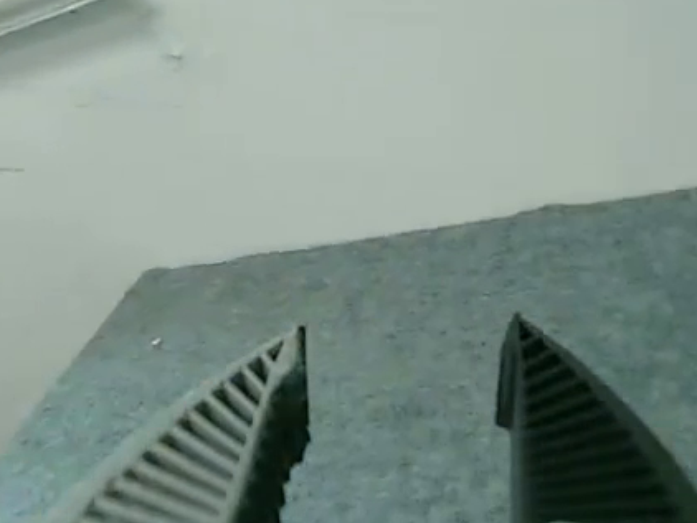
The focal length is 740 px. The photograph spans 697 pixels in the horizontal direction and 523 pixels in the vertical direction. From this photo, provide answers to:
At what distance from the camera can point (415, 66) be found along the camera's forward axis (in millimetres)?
507

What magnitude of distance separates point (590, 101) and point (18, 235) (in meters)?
0.530

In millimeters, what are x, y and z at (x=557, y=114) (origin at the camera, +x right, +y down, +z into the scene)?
(142, -100, 498)

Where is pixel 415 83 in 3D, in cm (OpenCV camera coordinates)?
(4.7, -12.5, 51.4)

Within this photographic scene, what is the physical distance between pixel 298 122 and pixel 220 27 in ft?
0.288

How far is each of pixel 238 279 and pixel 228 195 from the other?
0.230ft

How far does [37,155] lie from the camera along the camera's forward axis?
65.1cm

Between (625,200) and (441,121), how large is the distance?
0.462ft

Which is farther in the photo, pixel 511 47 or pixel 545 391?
pixel 511 47

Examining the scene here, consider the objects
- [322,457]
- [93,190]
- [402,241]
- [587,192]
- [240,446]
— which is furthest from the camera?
[93,190]

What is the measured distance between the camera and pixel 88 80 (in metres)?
0.590

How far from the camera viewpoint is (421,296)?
510 mm

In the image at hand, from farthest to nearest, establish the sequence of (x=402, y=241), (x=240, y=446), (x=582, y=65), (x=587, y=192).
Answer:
(x=402, y=241) > (x=587, y=192) > (x=582, y=65) > (x=240, y=446)

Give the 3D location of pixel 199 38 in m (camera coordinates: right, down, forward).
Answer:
(-0.109, -0.163, 0.541)

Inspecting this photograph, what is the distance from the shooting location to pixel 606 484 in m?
0.090

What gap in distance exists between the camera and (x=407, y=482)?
0.384 meters

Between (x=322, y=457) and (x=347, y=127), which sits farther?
(x=347, y=127)

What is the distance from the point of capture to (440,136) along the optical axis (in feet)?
1.745

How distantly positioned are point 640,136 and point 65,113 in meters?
0.447

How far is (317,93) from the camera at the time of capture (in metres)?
0.540

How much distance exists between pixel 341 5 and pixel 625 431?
44.6 cm

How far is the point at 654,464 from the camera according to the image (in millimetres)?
91

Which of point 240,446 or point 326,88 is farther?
point 326,88
